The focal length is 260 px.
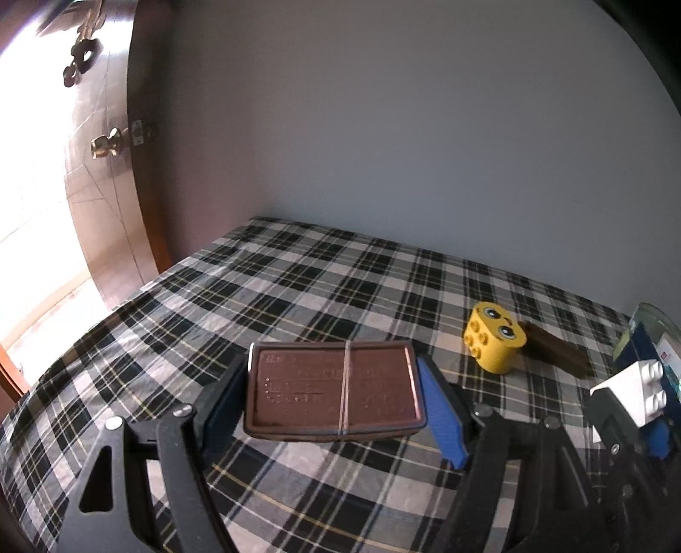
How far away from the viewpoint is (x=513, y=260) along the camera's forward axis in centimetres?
31.4

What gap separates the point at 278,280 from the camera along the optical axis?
288mm

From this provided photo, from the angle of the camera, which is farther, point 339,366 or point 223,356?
point 223,356

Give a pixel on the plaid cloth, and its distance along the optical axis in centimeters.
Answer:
(298, 289), 27.4 centimeters

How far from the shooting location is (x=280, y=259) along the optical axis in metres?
0.328

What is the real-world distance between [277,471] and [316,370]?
0.261 ft

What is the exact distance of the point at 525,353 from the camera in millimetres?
197

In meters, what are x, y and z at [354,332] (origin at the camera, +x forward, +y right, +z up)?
(0.225, 0.019, -0.035)

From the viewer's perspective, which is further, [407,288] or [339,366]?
[407,288]

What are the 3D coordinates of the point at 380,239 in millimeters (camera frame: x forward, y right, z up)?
(387, 72, 80)

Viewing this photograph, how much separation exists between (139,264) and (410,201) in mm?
626

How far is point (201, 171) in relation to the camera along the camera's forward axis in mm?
467

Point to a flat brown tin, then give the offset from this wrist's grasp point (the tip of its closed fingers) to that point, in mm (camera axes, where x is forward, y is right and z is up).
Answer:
(334, 389), offset (-32, 1, -4)

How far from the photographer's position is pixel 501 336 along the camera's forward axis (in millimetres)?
172

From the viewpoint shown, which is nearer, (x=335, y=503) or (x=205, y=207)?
(x=335, y=503)

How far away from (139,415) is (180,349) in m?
0.073

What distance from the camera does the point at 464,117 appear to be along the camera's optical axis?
0.812 feet

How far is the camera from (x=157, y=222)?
0.462 metres

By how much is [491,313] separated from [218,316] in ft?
0.827
